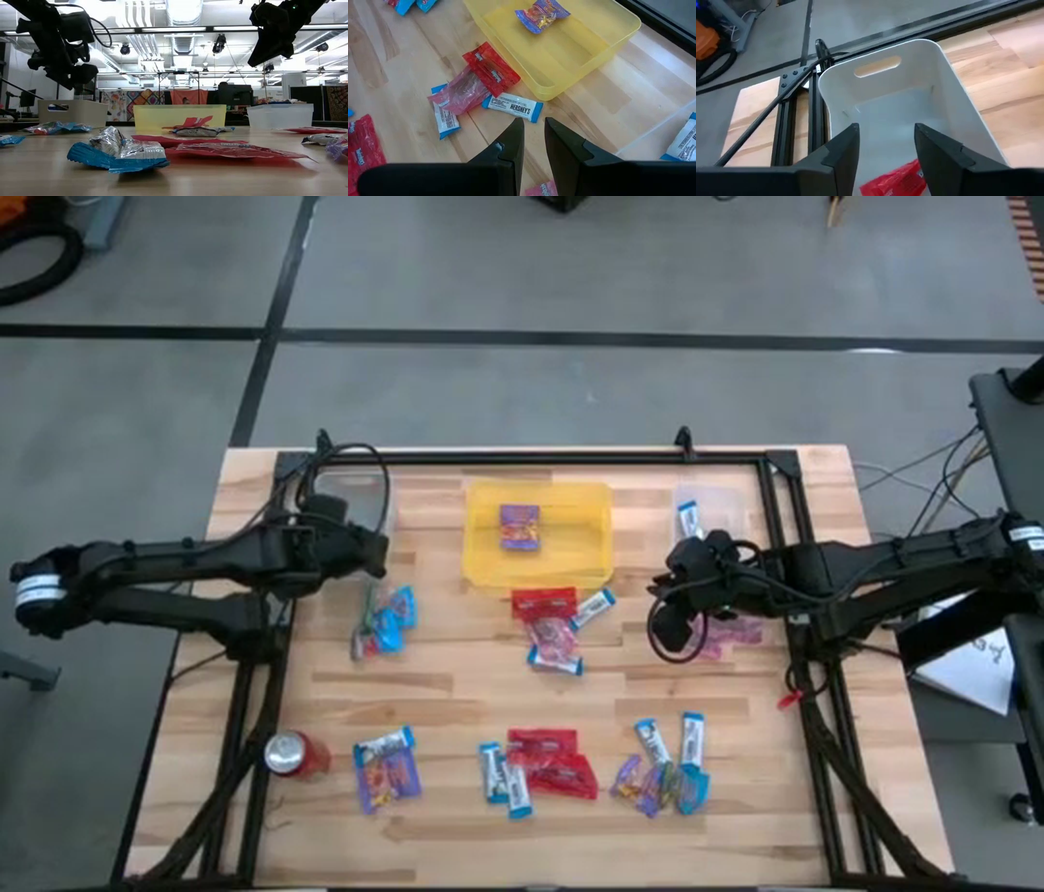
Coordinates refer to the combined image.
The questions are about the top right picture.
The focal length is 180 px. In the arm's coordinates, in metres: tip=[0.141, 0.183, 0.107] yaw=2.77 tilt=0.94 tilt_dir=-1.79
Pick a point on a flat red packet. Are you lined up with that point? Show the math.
Flat red packet: pixel (897, 180)
Spot straight below the gripper: (901, 167)
Error right in the picture ≈ -0.006 m
Error up in the picture ≈ -0.013 m
Picture right, in the arm's axes = (cos(yaw), sin(yaw)) = (cos(2.77), sin(2.77)) = (-0.932, 0.363)
Picture up, in the arm's axes = (-sin(yaw), cos(yaw)) = (-0.363, -0.932)
Move = error right · picture right + error up · picture up = -0.006 · (-0.932, 0.363) + (-0.013) · (-0.363, -0.932) = (0.010, 0.010) m
Goal = tip + move = (0.141, 0.183) + (0.010, 0.010) = (0.151, 0.193) m
Distance to move = √(0.010² + 0.010²) = 0.014 m
Lined up (within 0.02 m)? 0.014 < 0.02, so yes
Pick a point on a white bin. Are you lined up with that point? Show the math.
White bin: pixel (914, 93)
Spot straight below the gripper: (901, 167)
Error right in the picture ≈ 0.026 m
Error up in the picture ≈ 0.098 m
Picture right, in the arm's axes = (cos(yaw), sin(yaw)) = (cos(2.77), sin(2.77)) = (-0.932, 0.363)
Picture up, in the arm's axes = (-sin(yaw), cos(yaw)) = (-0.363, -0.932)
Move = error right · picture right + error up · picture up = 0.026 · (-0.932, 0.363) + 0.098 · (-0.363, -0.932) = (-0.060, -0.082) m
Goal = tip + move = (0.141, 0.183) + (-0.060, -0.082) = (0.081, 0.101) m
Distance to move = √((-0.060)² + (-0.082)²) = 0.102 m
Lined up (within 0.02 m)? 0.102 ≥ 0.02, so no
